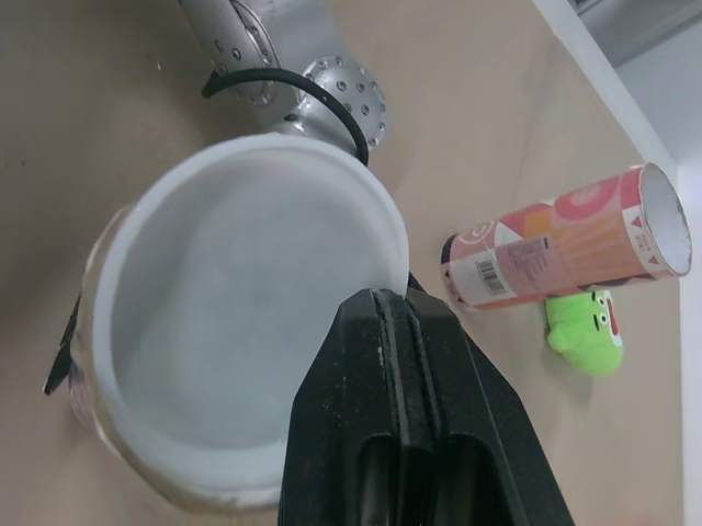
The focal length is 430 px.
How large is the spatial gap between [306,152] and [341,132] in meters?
0.119

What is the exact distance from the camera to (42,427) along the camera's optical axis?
0.167 meters

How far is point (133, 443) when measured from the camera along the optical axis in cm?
7.8

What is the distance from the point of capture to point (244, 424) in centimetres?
10.2

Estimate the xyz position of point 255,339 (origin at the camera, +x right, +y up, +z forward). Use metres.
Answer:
(-0.025, -0.019, 0.110)

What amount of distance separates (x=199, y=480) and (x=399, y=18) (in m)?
0.389

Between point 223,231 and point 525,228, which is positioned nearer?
point 223,231

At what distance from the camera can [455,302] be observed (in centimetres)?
33.2

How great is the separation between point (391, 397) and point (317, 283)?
0.055 m

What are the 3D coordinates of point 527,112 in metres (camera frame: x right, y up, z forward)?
(0.191, 0.168, 0.468)

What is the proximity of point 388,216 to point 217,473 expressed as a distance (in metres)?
0.069

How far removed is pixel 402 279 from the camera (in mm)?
103

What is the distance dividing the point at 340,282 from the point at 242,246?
2.6 cm

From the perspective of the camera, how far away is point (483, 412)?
59mm

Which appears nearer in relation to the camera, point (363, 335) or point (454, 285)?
point (363, 335)

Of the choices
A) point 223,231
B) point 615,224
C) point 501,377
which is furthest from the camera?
point 615,224

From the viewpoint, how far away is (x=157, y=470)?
81 millimetres

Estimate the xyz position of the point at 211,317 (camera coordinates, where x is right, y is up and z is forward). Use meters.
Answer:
(-0.035, -0.013, 0.105)

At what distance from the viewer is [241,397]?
105 millimetres

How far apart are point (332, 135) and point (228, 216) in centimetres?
12.1

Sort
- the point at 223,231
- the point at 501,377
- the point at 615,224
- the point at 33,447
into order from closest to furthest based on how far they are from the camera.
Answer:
the point at 501,377, the point at 223,231, the point at 33,447, the point at 615,224

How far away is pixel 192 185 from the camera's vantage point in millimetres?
85

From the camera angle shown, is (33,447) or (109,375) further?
(33,447)
